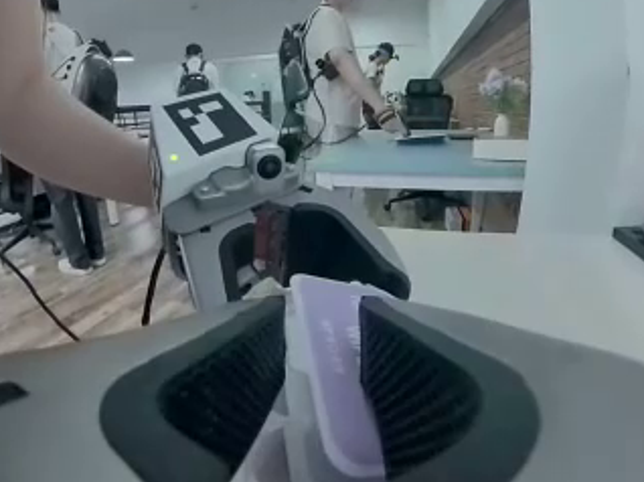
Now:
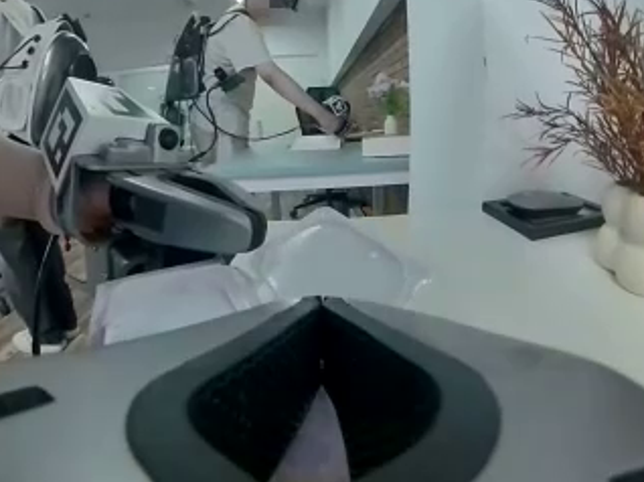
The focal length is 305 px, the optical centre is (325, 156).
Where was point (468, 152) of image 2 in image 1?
[601, 170]
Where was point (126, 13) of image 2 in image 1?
[230, 4]
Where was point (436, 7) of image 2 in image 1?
[567, 4]
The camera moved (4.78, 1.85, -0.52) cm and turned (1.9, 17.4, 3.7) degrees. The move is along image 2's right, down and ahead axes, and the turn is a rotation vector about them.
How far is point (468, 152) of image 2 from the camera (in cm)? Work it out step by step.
In image 1: (601, 170)
Lens distortion: too large to triangulate
Depth by eye ≈ 47.6 cm
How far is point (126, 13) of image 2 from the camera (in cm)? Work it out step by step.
In image 1: (230, 4)
Lens distortion: too large to triangulate
Depth by eye ≈ 388.2 cm
